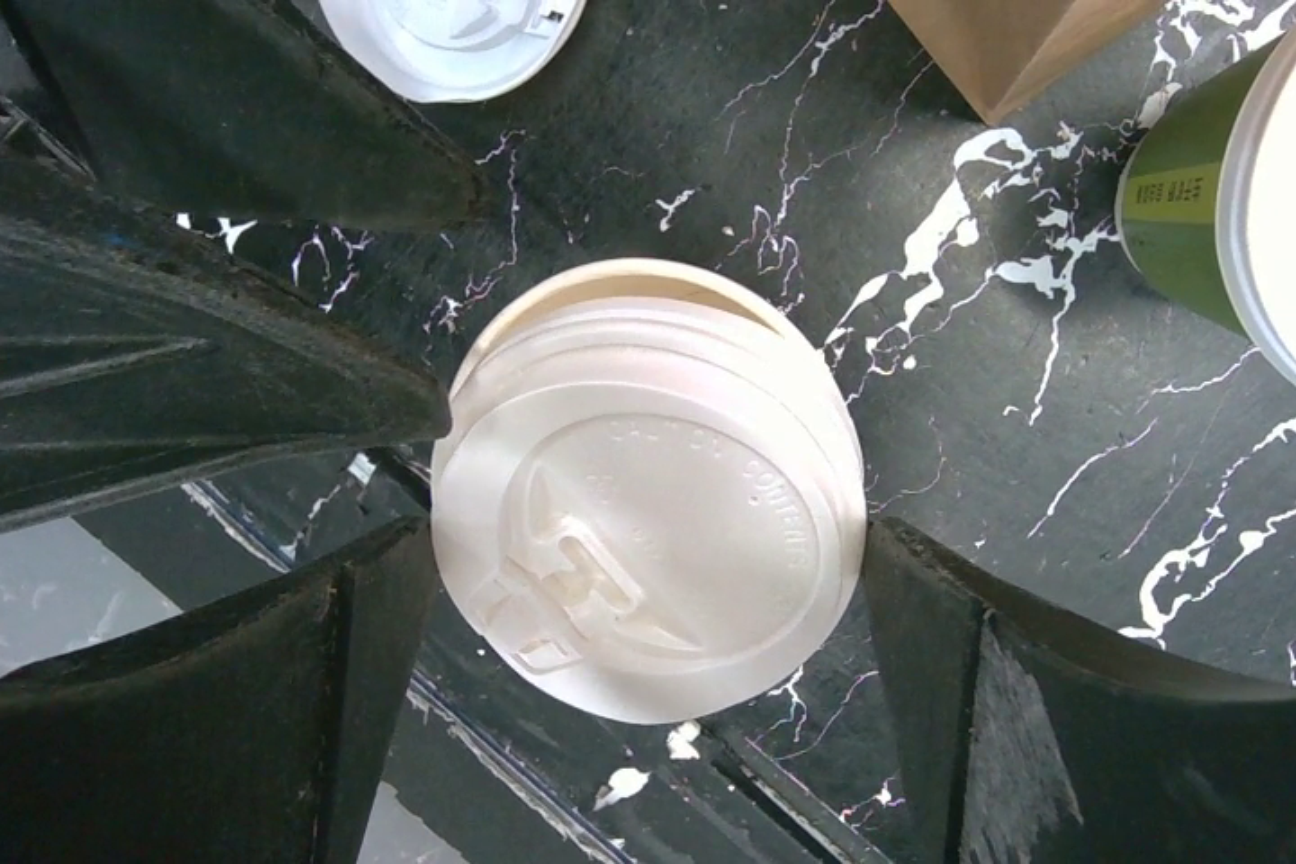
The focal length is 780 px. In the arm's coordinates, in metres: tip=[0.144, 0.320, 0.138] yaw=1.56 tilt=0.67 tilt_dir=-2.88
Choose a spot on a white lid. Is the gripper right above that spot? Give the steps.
White lid: at (447, 49)
Where the gripper would land: (644, 532)
Offset right in the picture ≈ -0.092 m
Offset up in the picture ≈ 0.116 m
Picture right, in the arm's axes = (cos(yaw), sin(yaw)) = (cos(1.56), sin(1.56)) = (0.011, 1.000)
Picture up, in the arm's axes = (-sin(yaw), cos(yaw)) = (-1.000, 0.011)
Move = offset right × picture right + offset up × picture up = -0.092 × (0.011, 1.000) + 0.116 × (-1.000, 0.011) = (-0.117, -0.091) m
Target = tip + move = (0.144, 0.320) + (-0.117, -0.091) = (0.027, 0.229) m
Distance to move = √((-0.117)² + (-0.091)²) = 0.148 m
Lined up (within 0.02 m)? 0.148 ≥ 0.02, so no
